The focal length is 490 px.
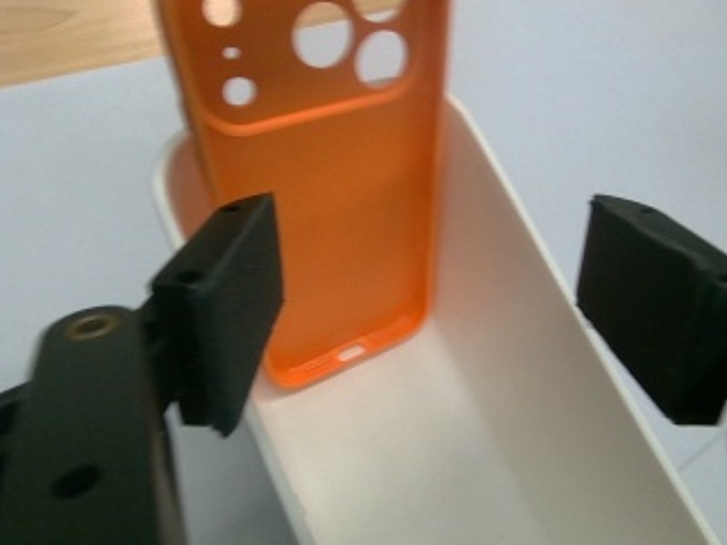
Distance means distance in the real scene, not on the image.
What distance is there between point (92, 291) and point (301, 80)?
0.434 ft

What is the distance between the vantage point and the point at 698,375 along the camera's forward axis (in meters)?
0.078

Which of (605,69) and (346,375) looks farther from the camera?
(605,69)

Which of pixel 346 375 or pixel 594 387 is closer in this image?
pixel 594 387

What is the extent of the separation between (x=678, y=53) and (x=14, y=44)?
0.413 metres

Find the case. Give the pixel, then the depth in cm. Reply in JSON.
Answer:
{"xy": [328, 194], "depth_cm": 15.8}

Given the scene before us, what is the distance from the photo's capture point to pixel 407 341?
0.722ft

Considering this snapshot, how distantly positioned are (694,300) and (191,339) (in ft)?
0.261

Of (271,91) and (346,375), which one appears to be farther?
(346,375)

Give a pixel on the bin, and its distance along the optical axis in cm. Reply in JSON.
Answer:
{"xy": [510, 341], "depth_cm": 17.5}

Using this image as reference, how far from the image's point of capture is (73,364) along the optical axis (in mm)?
70

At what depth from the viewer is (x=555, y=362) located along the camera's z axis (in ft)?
0.509

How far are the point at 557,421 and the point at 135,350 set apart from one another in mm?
143

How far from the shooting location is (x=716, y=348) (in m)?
0.076

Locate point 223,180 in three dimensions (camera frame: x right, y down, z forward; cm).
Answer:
(-3.8, -2.5, 13.9)

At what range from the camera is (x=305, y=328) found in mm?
193

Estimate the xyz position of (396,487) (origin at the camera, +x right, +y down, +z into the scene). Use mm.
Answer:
(14, 87, 198)

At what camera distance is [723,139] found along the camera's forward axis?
1.032ft

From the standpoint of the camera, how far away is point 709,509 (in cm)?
21.9
